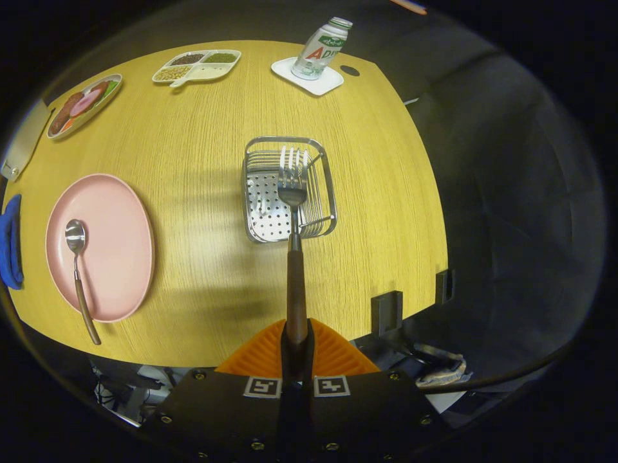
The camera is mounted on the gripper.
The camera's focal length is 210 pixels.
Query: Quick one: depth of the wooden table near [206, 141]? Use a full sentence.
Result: The wooden table near [206, 141] is at a depth of 254 mm.
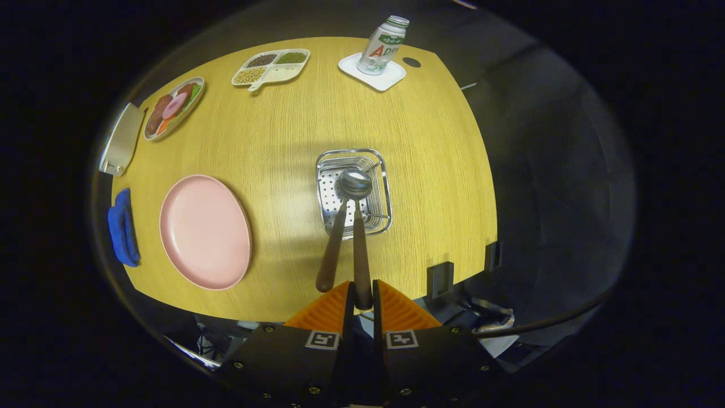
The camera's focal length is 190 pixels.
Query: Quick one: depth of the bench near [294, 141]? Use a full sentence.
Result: The bench near [294, 141] is at a depth of 278 mm.
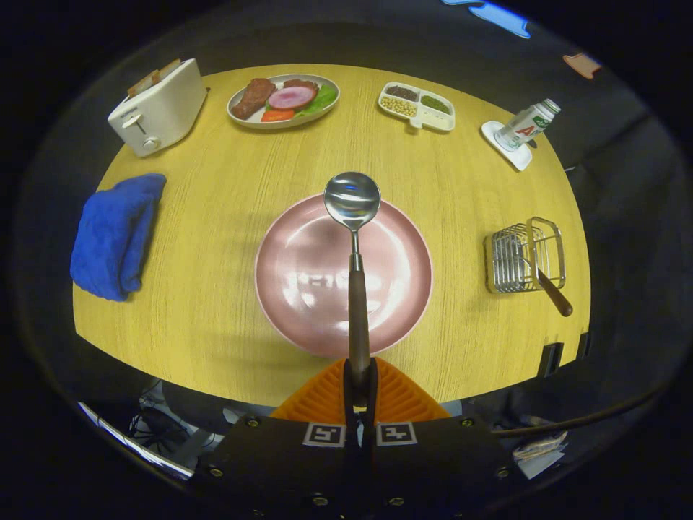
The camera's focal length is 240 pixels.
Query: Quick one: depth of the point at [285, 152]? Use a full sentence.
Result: The point at [285, 152] is at a depth of 320 mm.
